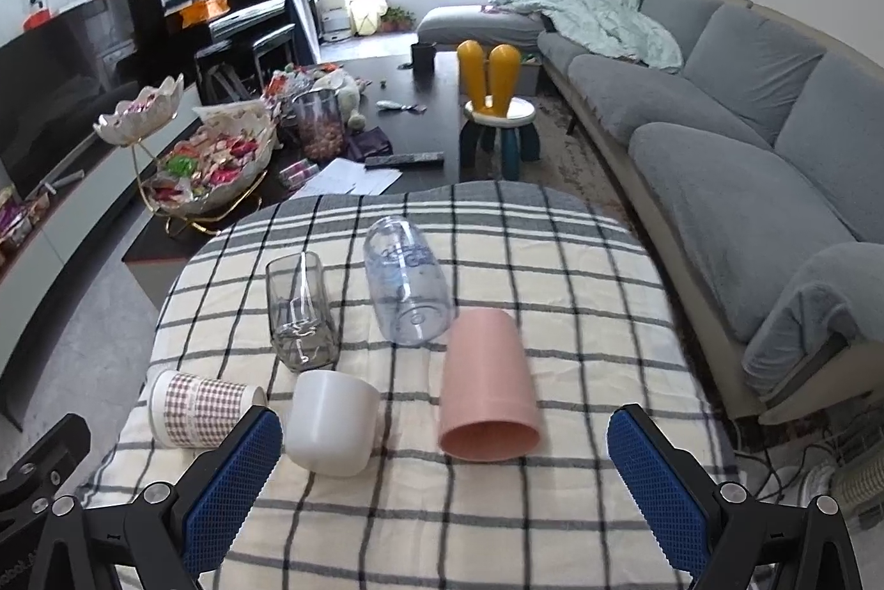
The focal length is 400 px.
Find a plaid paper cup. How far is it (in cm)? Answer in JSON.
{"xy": [196, 409], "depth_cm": 25.7}
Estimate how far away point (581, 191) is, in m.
1.383
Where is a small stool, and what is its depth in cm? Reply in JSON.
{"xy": [500, 125], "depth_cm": 129.3}
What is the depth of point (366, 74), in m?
1.237
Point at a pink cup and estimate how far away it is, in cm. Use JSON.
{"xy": [488, 386], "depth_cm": 26.0}
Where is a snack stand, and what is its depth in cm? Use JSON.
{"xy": [202, 163], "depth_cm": 63.9}
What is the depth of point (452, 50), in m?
2.080
